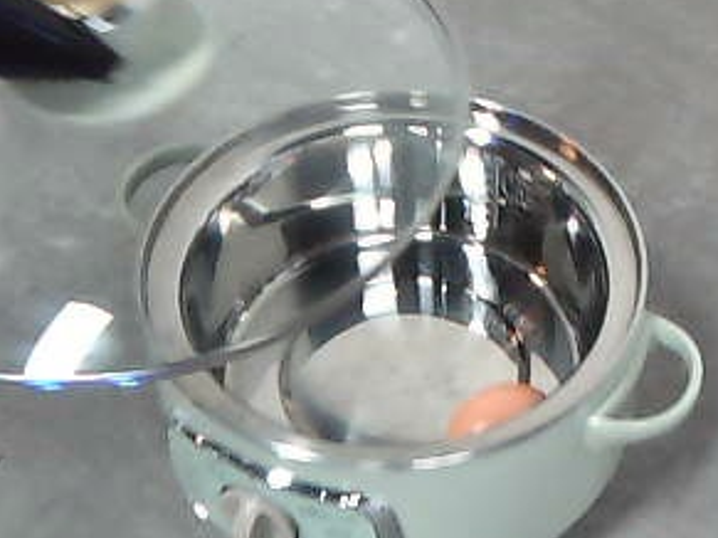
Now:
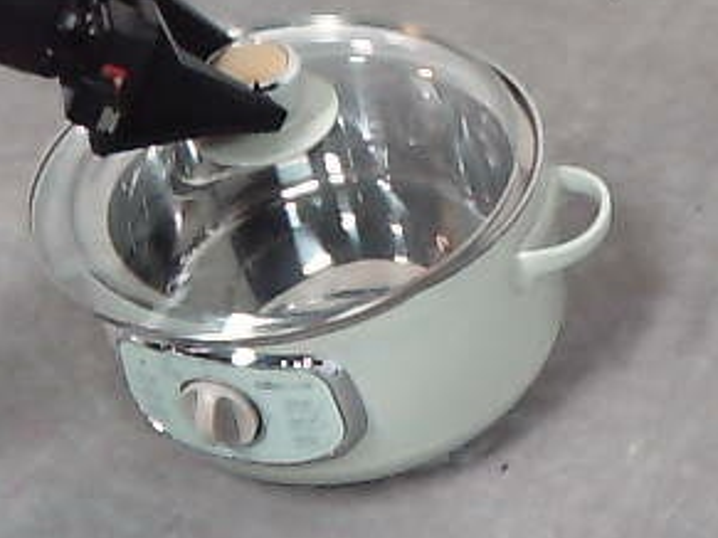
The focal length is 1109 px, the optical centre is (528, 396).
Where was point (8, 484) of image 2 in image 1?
[33, 503]
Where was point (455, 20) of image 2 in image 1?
[575, 42]
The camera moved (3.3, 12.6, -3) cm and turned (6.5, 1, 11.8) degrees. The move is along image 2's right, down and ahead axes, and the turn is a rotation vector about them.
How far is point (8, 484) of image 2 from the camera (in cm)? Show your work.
In image 1: (33, 503)
Lens distortion: small
Without the rotation = (33, 503) rotated by (-6.5, -1, -11.8) degrees = (45, 737)
Shift in y = 737 - 484 = 253 px
Pixels from centre = 737 - 396 = 341 px
Depth = (focal length * move down - pixels from centre * move ahead) / shift = (1109 * 12.6 - 341 * (-3)) / 253 = (13973.4 - (-1023)) / 253 = 14996.4 / 253 = 59.3 cm
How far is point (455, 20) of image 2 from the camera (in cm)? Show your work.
In image 1: (575, 42)
Lens distortion: small
Without the rotation = (575, 42) rotated by (-6.5, -1, -11.8) degrees = (496, 175)
Shift in y = 175 - 20 = 155 px
Pixels from centre = 175 - 396 = -221 px
Depth = (focal length * move down - pixels from centre * move ahead) / shift = (1109 * 12.6 - (-221) * (-3)) / 155 = (13973.4 - 663) / 155 = 13310.4 / 155 = 85.9 cm
